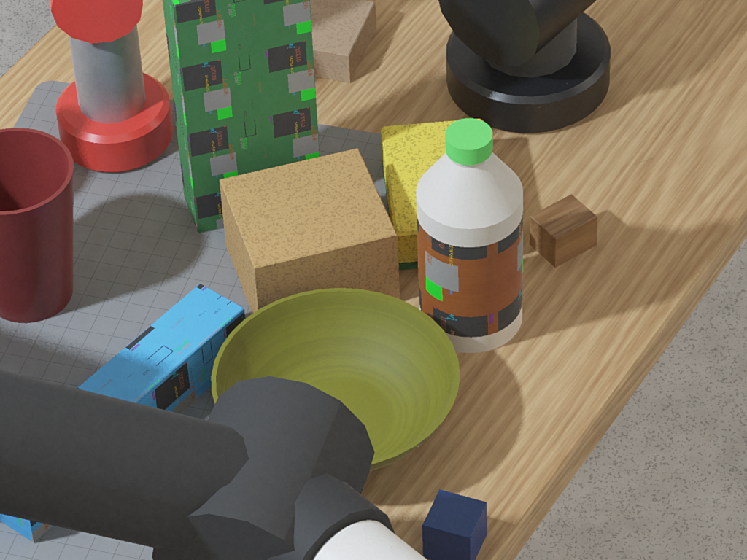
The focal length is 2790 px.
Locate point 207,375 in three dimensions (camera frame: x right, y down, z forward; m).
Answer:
(-0.109, 0.063, 1.828)

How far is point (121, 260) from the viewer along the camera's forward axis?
1.926m

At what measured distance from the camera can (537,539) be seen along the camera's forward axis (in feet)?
9.092

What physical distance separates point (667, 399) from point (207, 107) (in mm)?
1140

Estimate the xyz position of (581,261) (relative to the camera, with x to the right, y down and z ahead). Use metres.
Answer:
(0.143, -0.013, 1.913)

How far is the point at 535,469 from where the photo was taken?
5.836ft

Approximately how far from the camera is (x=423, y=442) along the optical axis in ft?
5.738

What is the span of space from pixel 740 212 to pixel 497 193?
24.3 centimetres

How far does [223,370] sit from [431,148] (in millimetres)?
252

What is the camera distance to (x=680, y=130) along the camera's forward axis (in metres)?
2.004

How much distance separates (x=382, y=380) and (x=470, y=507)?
0.479 feet

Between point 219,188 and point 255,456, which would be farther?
point 219,188

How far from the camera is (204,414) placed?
1.821 meters

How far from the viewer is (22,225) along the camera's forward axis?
180.9 cm

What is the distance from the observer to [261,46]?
184.4cm

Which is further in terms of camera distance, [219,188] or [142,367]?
[219,188]

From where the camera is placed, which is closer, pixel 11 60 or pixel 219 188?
pixel 219 188
